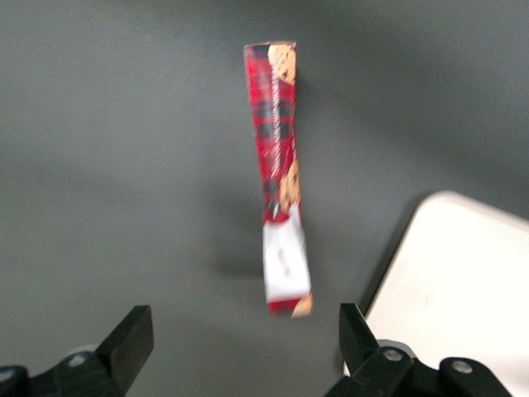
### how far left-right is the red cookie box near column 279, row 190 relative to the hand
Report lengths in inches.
With respect to the gripper tips, the lateral displacement of the red cookie box near column 279, row 190 is 0.9 inches to the right.

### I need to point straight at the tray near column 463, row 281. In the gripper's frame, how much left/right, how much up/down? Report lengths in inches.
Aligning the claw with the tray near column 463, row 281 in the gripper's own frame takes 10.1 inches to the right and 3.3 inches down.

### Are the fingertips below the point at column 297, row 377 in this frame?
No.

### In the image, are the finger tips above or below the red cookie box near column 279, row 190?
The finger tips appear below the red cookie box near column 279, row 190 in the image.

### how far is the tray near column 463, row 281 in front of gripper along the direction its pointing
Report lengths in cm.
Moving straight along its axis, the tool tip reaches the level of the tray near column 463, row 281 after 21.9 centimeters.

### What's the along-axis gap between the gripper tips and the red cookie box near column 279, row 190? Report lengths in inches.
Depth-wise, along the approach, the red cookie box near column 279, row 190 lies in front of the fingers by 4.6 inches.

